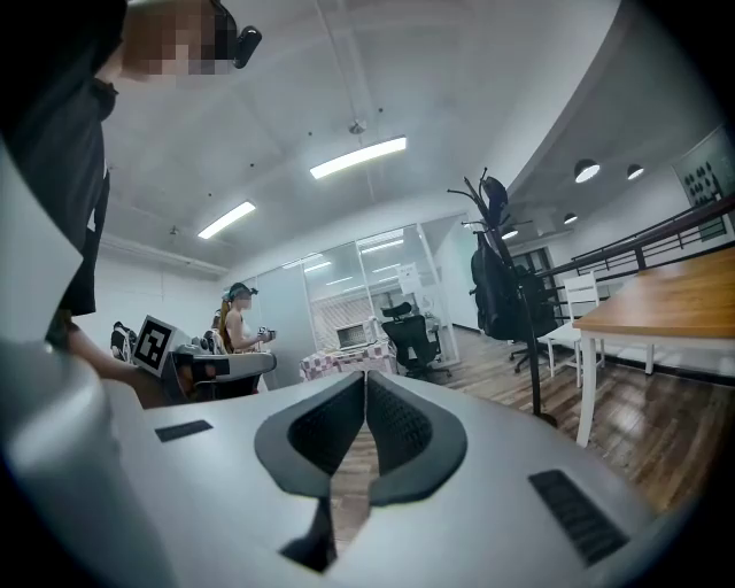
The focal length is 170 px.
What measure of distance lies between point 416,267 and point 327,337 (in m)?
1.810

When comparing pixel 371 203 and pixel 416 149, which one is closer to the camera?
pixel 416 149

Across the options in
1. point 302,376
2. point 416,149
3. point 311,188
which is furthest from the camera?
point 311,188

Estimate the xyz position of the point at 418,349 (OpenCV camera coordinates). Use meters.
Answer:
(0.573, 0.707, 1.888)

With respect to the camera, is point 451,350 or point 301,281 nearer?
point 451,350

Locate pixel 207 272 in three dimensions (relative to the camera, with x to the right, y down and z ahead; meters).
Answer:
(-3.673, -0.346, 3.128)

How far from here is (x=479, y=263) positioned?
2.835 ft

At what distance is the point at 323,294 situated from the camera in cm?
286.4

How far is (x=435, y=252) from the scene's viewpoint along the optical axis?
297.8cm

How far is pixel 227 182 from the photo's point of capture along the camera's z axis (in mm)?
2167

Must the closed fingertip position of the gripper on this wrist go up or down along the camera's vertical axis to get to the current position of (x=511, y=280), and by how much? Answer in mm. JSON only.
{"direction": "up", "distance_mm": 89}

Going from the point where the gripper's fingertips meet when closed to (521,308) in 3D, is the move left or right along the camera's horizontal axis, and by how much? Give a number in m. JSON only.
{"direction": "right", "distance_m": 0.756}

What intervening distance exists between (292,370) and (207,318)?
2.324m

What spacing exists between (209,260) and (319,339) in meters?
3.216

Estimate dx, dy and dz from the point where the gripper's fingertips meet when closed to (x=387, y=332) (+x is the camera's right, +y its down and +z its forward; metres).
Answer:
(0.229, 0.465, 1.875)

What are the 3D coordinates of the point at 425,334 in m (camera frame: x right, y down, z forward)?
(0.638, 0.524, 1.860)

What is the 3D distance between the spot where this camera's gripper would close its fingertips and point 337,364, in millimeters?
1771

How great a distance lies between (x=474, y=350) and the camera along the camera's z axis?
2.599 metres

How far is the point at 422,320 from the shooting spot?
1.812 m

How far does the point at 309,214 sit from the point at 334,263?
3.777 ft

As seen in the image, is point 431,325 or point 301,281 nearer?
point 431,325

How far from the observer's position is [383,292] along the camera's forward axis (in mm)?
2715

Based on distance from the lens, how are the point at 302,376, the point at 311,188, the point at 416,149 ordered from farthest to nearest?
the point at 311,188, the point at 416,149, the point at 302,376

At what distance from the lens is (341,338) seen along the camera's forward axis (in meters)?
1.877

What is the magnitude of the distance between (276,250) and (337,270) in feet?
4.494

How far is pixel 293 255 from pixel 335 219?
102.2 centimetres

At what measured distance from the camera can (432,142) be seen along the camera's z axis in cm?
222.2
